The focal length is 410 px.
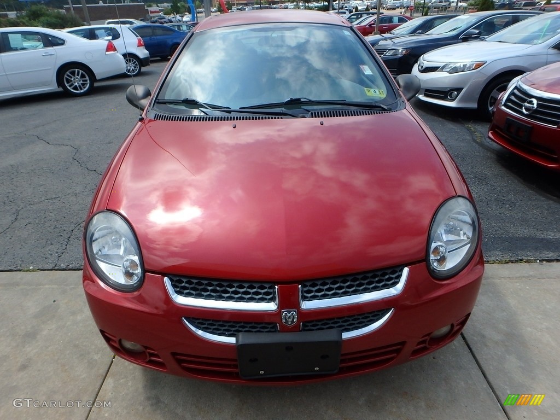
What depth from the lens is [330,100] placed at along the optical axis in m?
2.38

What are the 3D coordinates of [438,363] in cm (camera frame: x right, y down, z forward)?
(78, 76, 201)

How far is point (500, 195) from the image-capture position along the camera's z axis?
11.8ft

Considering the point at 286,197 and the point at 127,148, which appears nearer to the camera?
the point at 286,197

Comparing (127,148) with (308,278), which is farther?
(127,148)

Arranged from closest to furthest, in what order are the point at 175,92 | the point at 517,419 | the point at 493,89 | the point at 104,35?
the point at 517,419 < the point at 175,92 < the point at 493,89 < the point at 104,35

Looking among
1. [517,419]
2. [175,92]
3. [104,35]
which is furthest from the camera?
[104,35]

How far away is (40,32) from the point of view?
25.9 feet

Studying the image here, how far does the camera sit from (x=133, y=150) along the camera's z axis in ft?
6.77

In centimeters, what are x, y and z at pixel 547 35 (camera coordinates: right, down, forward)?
(366, -238, 559)

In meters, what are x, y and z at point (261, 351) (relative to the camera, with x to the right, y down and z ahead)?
(-0.07, 0.50, 1.44)

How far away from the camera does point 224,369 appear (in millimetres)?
1556

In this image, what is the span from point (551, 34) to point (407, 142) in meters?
5.12

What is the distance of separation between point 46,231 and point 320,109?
243cm

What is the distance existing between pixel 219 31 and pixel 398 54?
616 cm

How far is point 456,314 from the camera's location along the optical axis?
5.32 ft

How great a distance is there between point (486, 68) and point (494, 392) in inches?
187

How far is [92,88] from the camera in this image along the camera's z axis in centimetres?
865

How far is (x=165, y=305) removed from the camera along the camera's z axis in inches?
57.8

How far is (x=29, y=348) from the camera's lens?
2.18 meters

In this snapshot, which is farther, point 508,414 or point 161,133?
point 161,133

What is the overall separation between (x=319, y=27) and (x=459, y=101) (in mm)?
3458

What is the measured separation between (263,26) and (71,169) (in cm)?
287
